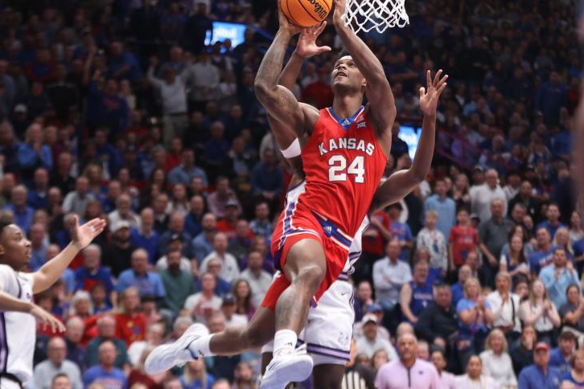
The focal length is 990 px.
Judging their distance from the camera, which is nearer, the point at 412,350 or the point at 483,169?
the point at 412,350

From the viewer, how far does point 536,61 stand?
20.7 m

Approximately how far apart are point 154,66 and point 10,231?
354 inches

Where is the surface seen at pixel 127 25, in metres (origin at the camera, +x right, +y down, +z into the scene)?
(-2.78, -2.86, 16.72)

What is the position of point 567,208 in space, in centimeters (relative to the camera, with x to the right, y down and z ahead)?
(470, 24, 1667)

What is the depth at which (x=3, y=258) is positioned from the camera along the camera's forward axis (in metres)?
7.26

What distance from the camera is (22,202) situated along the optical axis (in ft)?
39.7

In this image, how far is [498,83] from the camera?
1947 centimetres

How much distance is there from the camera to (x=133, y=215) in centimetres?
1280

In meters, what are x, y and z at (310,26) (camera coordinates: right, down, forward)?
(0.12, -1.11, 6.50)

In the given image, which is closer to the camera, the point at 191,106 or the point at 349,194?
the point at 349,194

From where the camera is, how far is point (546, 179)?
57.4 feet

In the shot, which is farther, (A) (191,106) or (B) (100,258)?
(A) (191,106)

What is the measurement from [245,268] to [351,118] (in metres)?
6.61

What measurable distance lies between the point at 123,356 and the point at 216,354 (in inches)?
191

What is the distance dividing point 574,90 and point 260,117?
7601mm

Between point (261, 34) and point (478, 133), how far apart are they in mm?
4377

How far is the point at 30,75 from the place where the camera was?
14.8m

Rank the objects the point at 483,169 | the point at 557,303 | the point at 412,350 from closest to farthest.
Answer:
the point at 412,350, the point at 557,303, the point at 483,169

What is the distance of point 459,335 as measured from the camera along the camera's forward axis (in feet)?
42.4

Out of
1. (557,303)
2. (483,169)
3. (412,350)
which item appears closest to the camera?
(412,350)

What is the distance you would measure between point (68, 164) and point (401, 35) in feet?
27.5

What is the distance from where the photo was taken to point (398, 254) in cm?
1352
